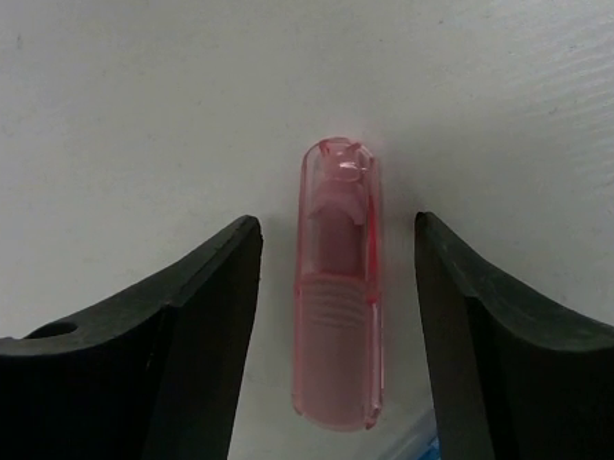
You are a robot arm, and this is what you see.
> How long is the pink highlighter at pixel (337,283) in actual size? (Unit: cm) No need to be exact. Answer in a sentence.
It's 8 cm long.
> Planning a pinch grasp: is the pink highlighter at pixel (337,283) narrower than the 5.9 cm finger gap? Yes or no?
yes
